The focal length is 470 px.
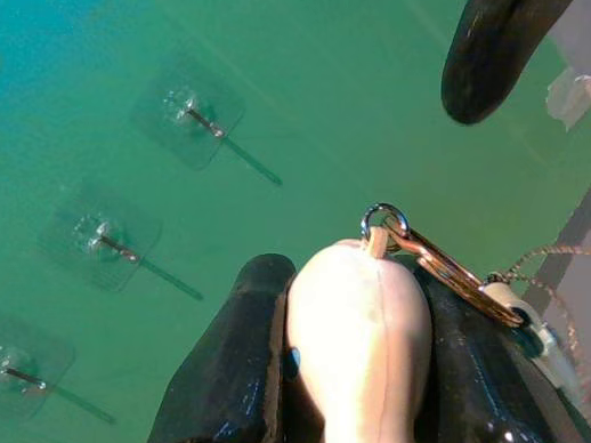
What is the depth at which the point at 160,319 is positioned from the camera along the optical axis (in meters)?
0.304

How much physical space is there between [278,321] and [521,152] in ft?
1.292

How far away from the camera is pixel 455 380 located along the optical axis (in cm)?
6.0

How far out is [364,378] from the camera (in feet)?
0.201

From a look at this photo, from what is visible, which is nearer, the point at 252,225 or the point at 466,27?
the point at 466,27

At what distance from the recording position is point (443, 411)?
61 millimetres

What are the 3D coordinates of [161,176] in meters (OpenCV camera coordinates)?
(-0.084, -0.028, 0.291)

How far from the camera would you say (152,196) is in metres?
0.291

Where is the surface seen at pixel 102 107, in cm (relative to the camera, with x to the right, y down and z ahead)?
(-11.3, -6.6, 27.3)

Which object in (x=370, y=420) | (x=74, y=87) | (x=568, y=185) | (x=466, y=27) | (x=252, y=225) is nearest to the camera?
(x=370, y=420)

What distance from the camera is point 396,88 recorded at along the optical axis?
34.5 centimetres

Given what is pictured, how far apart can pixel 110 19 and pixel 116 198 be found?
10.2 cm

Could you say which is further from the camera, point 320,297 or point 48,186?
point 48,186

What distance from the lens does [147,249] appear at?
295 mm

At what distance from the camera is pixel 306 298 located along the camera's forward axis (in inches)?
2.83

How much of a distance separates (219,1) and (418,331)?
27.5cm

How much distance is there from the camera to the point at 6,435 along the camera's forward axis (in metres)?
0.282

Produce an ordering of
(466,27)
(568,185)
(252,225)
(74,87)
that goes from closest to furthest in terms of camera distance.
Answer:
(466,27)
(74,87)
(252,225)
(568,185)

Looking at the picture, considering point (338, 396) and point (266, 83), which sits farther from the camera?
point (266, 83)

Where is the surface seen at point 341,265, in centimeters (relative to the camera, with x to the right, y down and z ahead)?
(0.7, 0.7, 7.3)

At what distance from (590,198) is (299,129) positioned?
1.065ft
